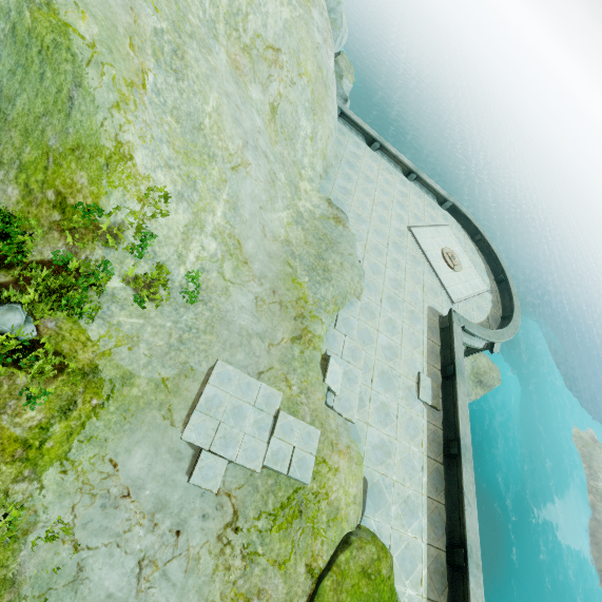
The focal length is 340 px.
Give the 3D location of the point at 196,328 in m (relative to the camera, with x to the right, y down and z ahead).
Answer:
(-3.21, 0.82, 10.32)

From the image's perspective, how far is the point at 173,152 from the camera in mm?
9892

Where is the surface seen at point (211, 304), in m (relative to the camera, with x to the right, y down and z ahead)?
(-2.93, 0.08, 10.96)

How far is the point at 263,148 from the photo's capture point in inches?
549

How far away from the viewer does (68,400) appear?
7.40 m

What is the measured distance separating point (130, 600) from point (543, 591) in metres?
42.3

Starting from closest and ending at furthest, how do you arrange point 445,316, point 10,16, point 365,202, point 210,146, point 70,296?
point 10,16 → point 70,296 → point 210,146 → point 445,316 → point 365,202

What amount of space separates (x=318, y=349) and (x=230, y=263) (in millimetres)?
4612

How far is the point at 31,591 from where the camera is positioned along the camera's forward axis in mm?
6239

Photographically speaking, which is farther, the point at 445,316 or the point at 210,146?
the point at 445,316

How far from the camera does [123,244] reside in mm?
9238

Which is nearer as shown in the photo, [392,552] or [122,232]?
[122,232]

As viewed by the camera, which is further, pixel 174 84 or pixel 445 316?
pixel 445 316

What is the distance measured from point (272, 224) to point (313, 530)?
10.7 meters

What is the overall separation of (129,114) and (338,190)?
1314 cm

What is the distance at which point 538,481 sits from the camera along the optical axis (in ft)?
130

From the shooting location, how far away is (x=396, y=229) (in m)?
21.3

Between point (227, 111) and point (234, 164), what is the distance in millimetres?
1817

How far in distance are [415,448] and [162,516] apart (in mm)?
9978

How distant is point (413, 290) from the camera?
62.9 ft

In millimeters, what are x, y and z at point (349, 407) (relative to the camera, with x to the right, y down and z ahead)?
(1818, 3980, 12874)

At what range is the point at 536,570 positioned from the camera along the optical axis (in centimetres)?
3379

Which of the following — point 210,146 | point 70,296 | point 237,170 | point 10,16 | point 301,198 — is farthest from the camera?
point 301,198
